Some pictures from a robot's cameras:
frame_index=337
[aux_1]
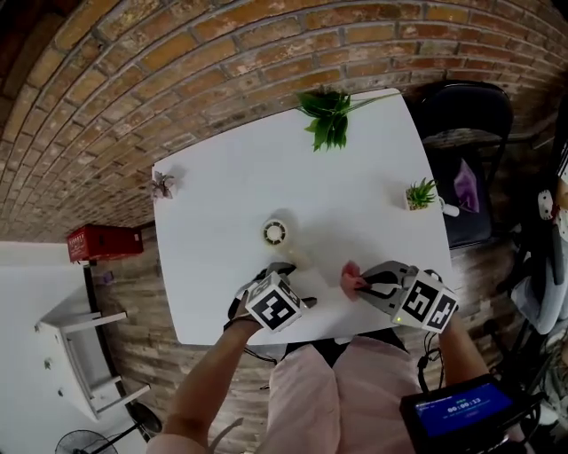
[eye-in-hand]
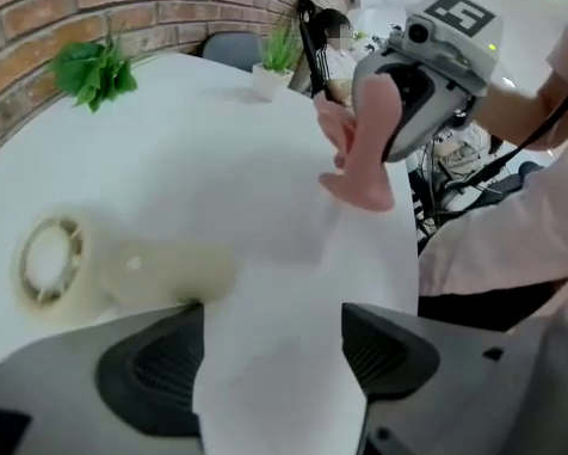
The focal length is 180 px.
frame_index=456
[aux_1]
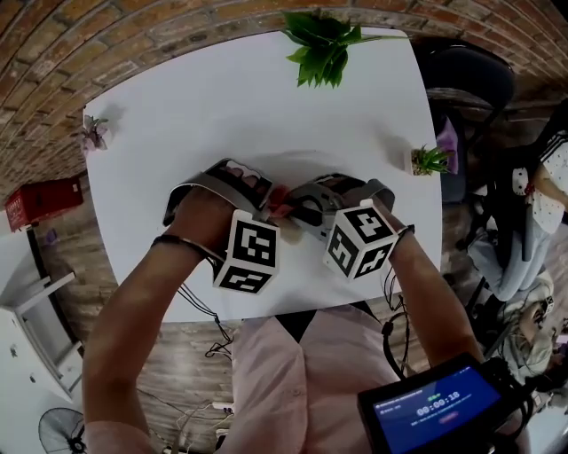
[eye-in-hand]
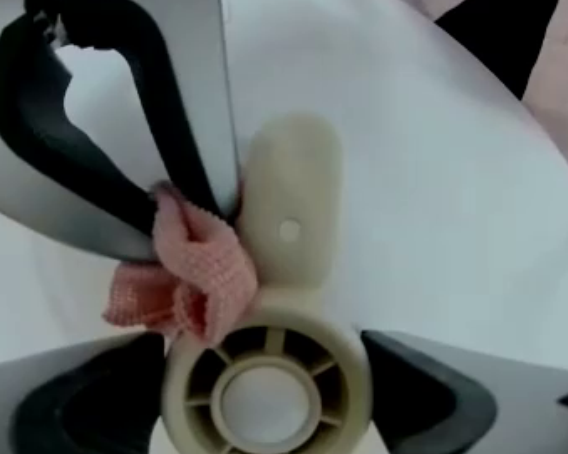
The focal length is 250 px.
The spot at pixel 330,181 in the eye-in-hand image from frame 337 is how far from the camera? Close to 12.9 centimetres.
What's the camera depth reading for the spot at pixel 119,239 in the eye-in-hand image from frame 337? The camera is 10.4 centimetres from the spot at pixel 119,239 in the eye-in-hand image from frame 337.
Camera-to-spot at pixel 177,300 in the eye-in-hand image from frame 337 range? Roughly 10.3 centimetres from the viewpoint.
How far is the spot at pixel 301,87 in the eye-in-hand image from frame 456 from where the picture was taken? 13.7 centimetres or so.
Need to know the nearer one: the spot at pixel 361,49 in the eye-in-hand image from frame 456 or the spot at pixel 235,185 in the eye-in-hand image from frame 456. The spot at pixel 235,185 in the eye-in-hand image from frame 456 is closer to the camera.
